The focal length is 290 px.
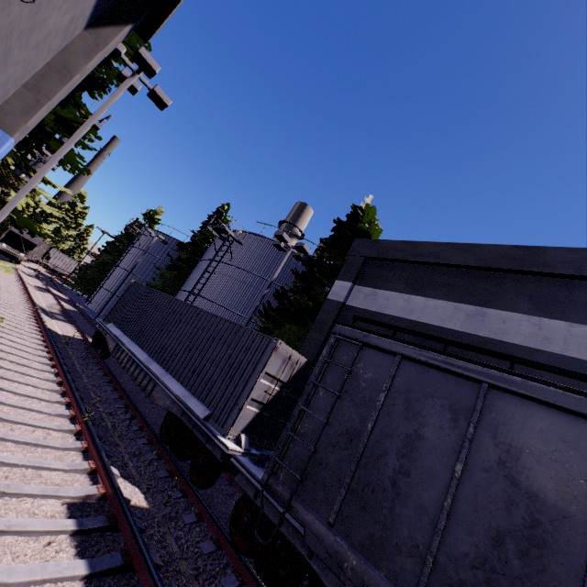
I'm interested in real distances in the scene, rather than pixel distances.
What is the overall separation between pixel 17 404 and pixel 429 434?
28.1 feet

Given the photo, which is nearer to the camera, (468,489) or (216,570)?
(468,489)

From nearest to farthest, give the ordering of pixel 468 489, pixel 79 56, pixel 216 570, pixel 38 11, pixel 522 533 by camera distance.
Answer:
pixel 522 533 < pixel 468 489 < pixel 38 11 < pixel 216 570 < pixel 79 56

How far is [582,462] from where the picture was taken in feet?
11.3

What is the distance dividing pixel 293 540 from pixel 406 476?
2.23m

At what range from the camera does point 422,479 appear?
4184 millimetres

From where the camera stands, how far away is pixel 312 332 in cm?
1306

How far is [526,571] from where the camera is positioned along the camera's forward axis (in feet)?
10.6

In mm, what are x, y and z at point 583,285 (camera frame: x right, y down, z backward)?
(8531, -229, -8625)

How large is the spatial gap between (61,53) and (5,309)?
1267 cm

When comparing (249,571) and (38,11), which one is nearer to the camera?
(38,11)

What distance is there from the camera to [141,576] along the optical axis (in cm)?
398

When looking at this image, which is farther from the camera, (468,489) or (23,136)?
(23,136)

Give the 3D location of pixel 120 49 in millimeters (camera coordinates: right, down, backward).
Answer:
(-5476, -7714, -9297)

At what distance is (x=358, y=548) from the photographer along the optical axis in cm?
417

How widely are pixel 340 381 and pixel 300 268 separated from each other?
630 inches

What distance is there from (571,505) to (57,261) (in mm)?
74638

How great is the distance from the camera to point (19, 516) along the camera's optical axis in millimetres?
4059

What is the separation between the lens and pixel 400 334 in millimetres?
10969

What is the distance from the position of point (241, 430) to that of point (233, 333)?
2.78 m

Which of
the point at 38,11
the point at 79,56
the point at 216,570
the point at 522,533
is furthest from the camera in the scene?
the point at 79,56

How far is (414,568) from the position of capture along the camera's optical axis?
375 cm

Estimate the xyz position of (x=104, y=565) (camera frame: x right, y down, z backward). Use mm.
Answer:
(-2532, 3636, -3924)
